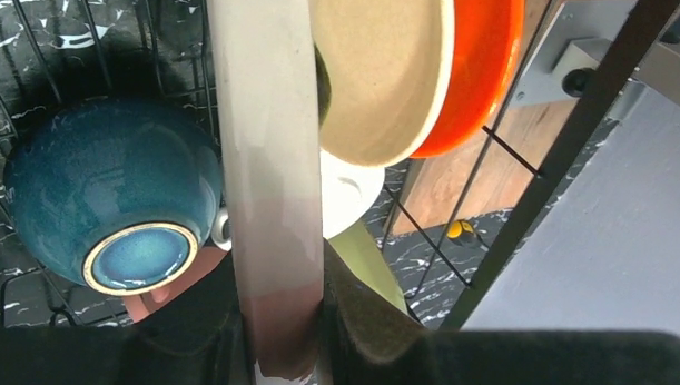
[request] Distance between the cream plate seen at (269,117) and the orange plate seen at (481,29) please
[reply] 12.8 centimeters
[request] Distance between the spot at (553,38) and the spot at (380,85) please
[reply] 27.4 centimeters
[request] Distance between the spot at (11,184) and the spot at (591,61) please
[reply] 40.8 centimeters
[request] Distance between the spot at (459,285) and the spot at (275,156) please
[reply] 74.5 centimeters
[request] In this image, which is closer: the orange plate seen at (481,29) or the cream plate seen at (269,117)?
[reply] the cream plate
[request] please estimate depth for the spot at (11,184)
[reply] 23.3 centimeters
